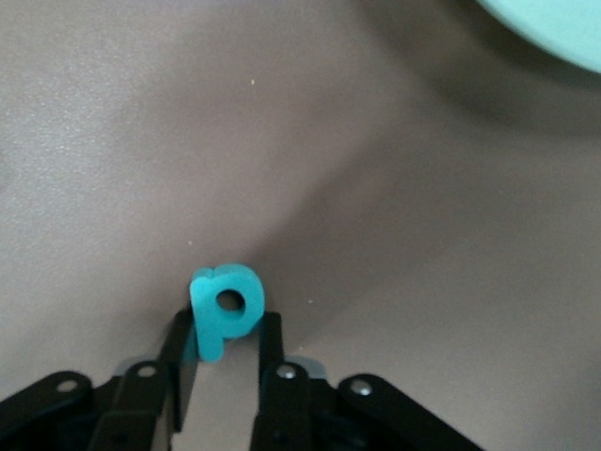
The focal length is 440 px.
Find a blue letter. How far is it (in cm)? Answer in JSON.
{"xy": [216, 325], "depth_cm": 14.8}
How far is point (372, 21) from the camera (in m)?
0.143
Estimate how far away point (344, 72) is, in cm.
14.6
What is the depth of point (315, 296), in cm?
15.9
